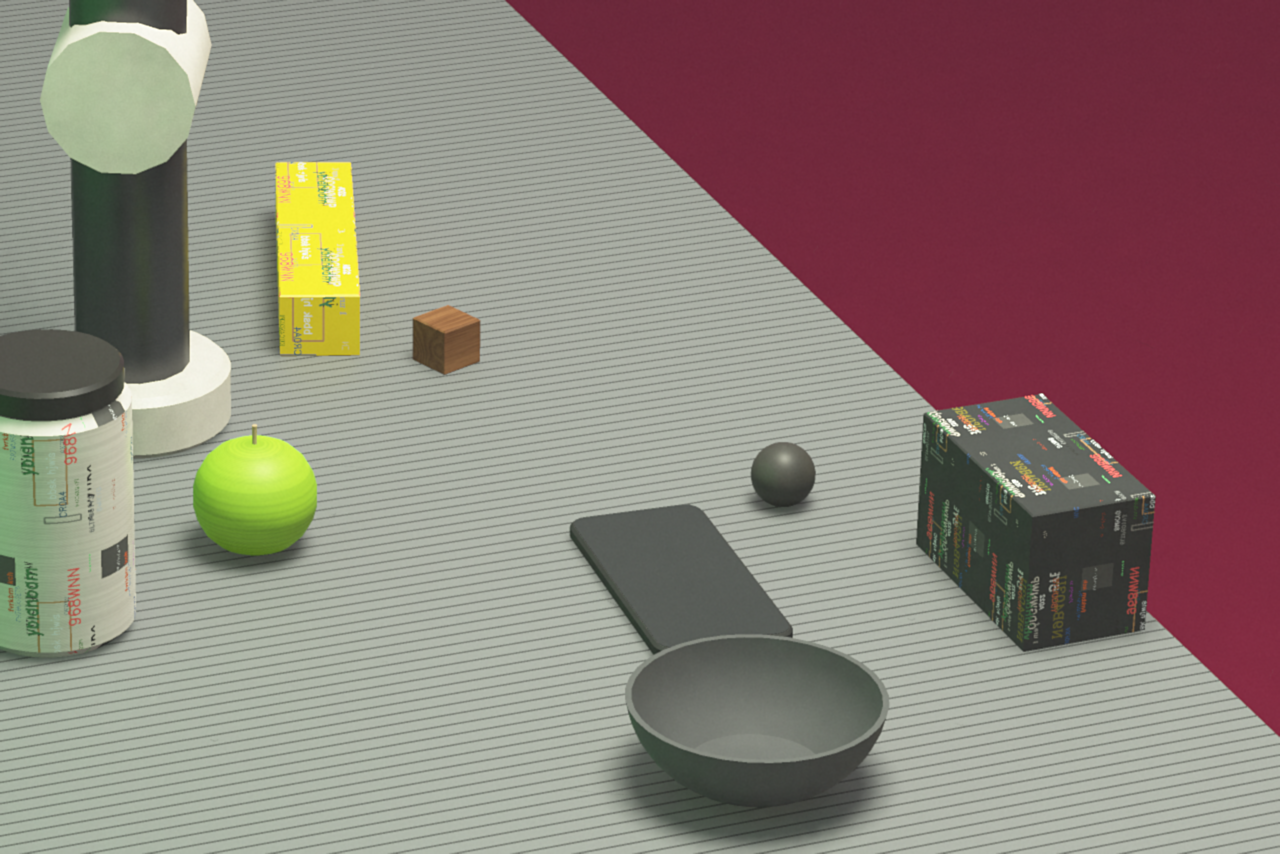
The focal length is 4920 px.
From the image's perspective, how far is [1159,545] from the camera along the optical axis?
4295 mm

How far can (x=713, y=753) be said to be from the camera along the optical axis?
7.582ft

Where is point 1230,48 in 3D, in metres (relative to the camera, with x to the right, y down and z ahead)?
(0.646, -0.414, 5.377)

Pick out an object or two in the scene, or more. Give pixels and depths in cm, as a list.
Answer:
- bowl (756, 716): 233.1 cm
- phone (675, 576): 246.3 cm

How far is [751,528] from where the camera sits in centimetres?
253.1

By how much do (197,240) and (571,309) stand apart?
0.233 meters

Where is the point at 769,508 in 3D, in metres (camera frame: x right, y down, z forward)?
(0.067, 0.042, 2.552)

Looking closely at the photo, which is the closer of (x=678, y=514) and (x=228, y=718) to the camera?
(x=228, y=718)

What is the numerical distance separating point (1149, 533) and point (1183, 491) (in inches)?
78.30

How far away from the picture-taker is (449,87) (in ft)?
10.062

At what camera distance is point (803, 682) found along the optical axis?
2331 mm

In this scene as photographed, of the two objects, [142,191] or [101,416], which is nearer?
[101,416]

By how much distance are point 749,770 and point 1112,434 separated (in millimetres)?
2301

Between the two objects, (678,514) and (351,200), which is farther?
(351,200)

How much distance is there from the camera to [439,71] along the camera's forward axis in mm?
3091

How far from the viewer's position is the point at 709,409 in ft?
8.719

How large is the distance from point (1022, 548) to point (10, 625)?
49.3 cm

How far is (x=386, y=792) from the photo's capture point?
2.278 metres
